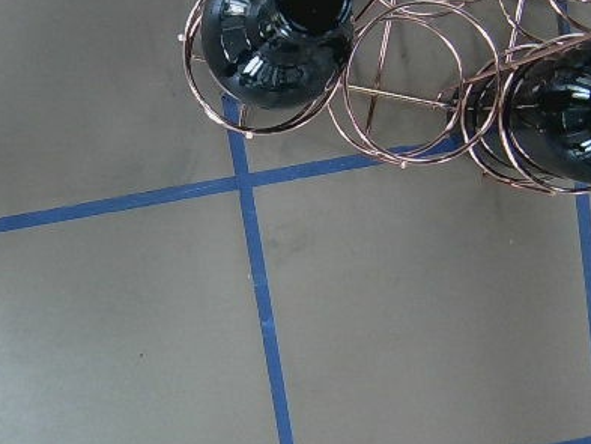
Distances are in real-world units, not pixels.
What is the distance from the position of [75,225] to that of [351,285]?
0.649ft

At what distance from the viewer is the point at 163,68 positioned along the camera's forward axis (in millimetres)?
466

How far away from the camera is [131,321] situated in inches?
19.18

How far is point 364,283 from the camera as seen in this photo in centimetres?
50.5

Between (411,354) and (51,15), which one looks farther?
(411,354)

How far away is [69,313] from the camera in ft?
1.578

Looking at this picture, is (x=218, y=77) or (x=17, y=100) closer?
(x=218, y=77)

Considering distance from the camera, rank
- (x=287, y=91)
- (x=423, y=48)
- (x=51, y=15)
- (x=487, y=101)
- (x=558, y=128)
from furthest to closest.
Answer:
(x=423, y=48) > (x=51, y=15) > (x=487, y=101) > (x=558, y=128) > (x=287, y=91)

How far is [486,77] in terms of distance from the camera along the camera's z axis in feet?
1.429

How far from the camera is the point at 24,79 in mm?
455

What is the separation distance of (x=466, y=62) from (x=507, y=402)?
24.9cm

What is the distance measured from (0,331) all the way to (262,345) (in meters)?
0.184

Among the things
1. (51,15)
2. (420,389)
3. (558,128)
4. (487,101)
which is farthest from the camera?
(420,389)

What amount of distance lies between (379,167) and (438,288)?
9.7 cm

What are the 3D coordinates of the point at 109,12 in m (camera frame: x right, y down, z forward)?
(-0.124, -0.140, 0.457)

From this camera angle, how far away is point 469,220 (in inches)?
20.05

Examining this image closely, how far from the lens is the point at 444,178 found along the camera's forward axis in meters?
0.503

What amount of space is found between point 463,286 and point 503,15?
0.191m

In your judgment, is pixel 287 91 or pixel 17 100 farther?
pixel 17 100

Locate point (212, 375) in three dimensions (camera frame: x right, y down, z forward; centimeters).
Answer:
(-5.9, 11.0, 50.0)

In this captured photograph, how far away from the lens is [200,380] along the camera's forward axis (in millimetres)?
500

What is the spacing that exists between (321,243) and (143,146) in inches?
5.55

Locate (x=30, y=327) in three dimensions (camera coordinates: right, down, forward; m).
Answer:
(-0.185, 0.074, 0.479)
